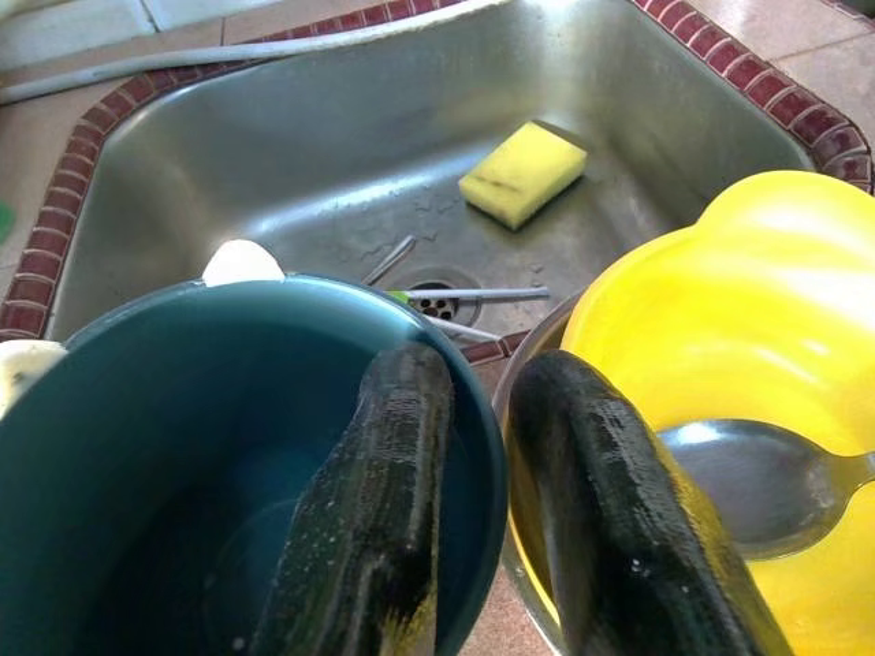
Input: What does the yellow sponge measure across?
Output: 9.7 cm
